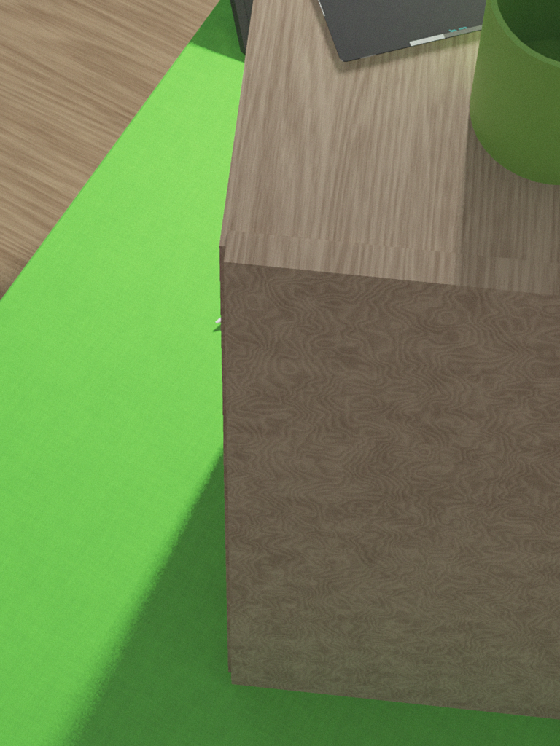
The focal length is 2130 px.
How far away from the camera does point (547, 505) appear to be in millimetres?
1252

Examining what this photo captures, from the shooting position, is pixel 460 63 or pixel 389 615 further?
pixel 389 615

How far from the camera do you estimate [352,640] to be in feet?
4.886

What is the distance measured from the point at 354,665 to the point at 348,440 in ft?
1.234

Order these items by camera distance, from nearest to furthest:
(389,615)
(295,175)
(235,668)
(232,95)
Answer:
(295,175)
(389,615)
(235,668)
(232,95)

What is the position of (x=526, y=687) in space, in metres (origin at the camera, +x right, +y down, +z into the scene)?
(0.178, 0.227, 1.538)

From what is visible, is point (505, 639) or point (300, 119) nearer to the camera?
point (300, 119)

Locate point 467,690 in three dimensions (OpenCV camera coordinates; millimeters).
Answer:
(137, 233, 1559)

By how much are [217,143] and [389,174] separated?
2.535 feet

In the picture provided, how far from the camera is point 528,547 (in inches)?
51.59

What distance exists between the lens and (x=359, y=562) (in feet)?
4.464

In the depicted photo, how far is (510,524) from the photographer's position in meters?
1.282

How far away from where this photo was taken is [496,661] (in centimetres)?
149.6

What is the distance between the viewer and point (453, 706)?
1593 mm

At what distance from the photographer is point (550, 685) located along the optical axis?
5.014 feet

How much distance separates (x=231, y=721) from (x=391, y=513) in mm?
365

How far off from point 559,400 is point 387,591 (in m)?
0.309

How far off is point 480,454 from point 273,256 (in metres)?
0.224

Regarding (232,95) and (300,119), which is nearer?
(300,119)

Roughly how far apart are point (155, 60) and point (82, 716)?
125.2 centimetres

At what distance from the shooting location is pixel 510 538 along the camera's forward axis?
4.269ft

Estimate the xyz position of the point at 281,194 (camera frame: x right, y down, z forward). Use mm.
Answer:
(1, -89, 1056)

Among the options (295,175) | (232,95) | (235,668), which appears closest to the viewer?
(295,175)
